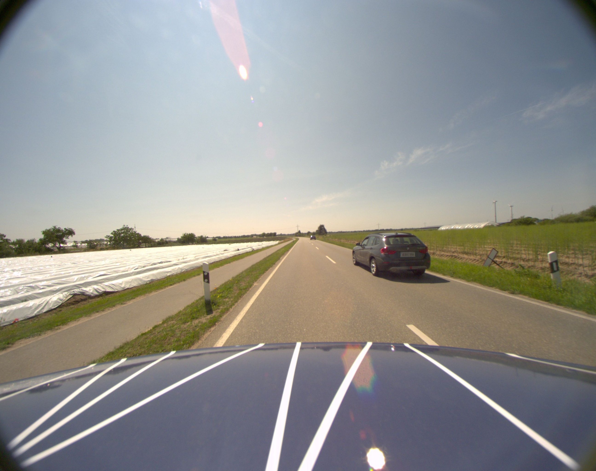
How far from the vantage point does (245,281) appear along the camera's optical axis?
27.0ft

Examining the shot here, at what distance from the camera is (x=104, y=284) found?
424 inches

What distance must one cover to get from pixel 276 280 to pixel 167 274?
8.93 meters

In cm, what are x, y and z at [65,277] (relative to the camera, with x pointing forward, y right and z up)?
(1299, -1450, -244)

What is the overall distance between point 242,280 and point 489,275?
359 inches

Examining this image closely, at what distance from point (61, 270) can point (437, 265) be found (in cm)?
2686

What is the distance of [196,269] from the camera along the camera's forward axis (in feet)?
52.7

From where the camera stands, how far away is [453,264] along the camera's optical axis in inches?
192

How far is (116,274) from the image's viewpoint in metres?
14.2

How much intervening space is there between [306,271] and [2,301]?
11184 millimetres

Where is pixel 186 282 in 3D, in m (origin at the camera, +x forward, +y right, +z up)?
(10.22, -5.50, -2.17)

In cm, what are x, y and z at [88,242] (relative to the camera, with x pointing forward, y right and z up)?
(6513, -6543, -150)

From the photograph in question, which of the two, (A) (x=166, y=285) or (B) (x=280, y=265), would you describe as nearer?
(A) (x=166, y=285)

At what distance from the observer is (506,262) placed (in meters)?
11.5

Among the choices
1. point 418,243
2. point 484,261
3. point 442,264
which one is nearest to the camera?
point 442,264

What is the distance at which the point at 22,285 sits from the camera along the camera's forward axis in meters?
11.0

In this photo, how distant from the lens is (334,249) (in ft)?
73.2

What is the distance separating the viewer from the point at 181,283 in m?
9.81

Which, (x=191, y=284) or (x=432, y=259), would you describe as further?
(x=191, y=284)

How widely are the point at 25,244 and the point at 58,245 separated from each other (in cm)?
809

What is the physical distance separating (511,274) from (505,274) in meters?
0.42

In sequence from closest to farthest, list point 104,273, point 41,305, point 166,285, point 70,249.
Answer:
point 41,305 < point 166,285 < point 104,273 < point 70,249

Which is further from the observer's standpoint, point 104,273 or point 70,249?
point 70,249
